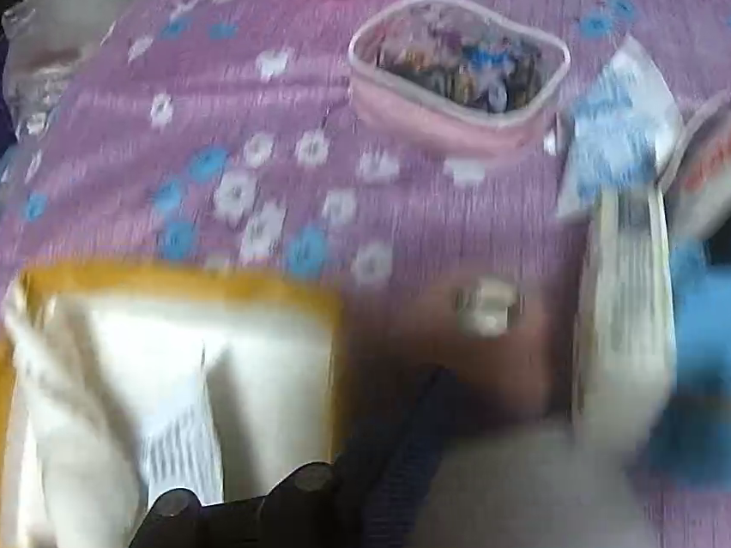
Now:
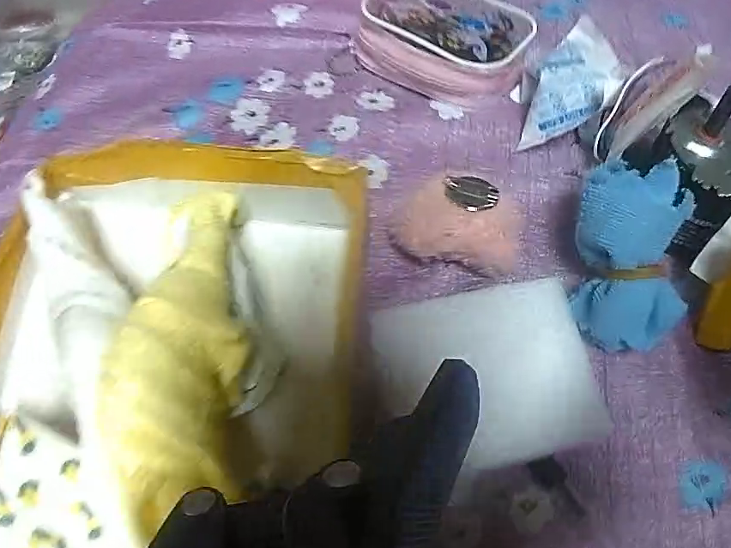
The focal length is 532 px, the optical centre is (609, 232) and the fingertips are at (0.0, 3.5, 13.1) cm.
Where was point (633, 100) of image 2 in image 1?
[698, 157]
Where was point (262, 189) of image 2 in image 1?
[235, 309]
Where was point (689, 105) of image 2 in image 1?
out of view
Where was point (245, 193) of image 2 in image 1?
[220, 313]
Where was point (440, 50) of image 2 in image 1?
[447, 102]
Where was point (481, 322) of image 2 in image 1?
[512, 475]
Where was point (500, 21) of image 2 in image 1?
[524, 51]
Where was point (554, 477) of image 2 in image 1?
out of view
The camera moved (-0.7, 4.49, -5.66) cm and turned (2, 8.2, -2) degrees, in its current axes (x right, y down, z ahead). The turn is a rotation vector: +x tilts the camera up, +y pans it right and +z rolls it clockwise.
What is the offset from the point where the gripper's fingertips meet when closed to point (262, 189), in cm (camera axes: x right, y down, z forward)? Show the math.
Same point in image 1: (235, 309)
Lens distortion: too large to triangulate
Depth by eye ≈ 18.4 cm
Right of the camera ≈ -14.2 cm
Down from the camera ≈ -1.8 cm
From the fingertips = (right, down, depth) - fingertips = (-14.2, -1.8, 18.4) - (0.0, 3.5, 13.1) = (-14.2, -5.3, 5.3) cm
Between the fingers? no
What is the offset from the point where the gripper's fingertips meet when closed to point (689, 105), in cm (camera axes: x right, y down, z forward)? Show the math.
Same point in image 1: out of view, so can't triangulate
Depth by eye ≈ 25.1 cm
Right of the camera ≈ 3.9 cm
Down from the camera ≈ -6.1 cm
From the fingertips = (right, down, depth) - fingertips = (3.9, -6.1, 25.1) - (0.0, 3.5, 13.1) = (3.9, -9.6, 12.0) cm
Between the fingers? no
